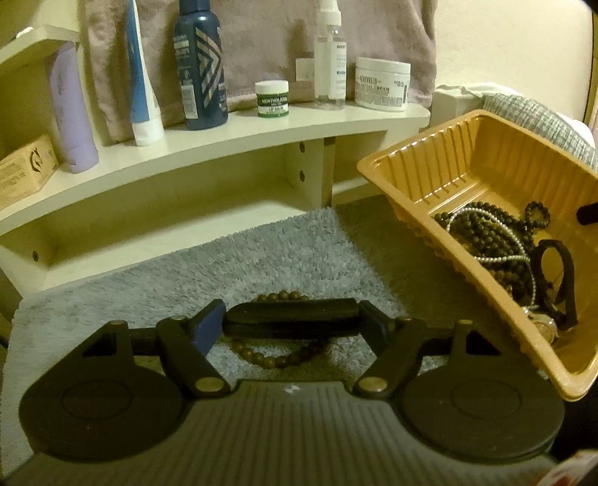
**Now determine: the cream shelf at (262, 127) or the orange plastic tray at (411, 176), which is farther from the camera?**
the orange plastic tray

**Looking at this photo, is point (160, 225) farther from the camera than the grey rug at (262, 254)? Return a boolean.**
true

**Find the distance between point (443, 129) and the camera. Roughly is fine.**
25 cm

**So how far is the grey rug at (262, 254) from point (343, 189)? Roughly is fine.**
14 cm

**i need the depth for point (471, 261)
Roughly is fine.**
15 cm

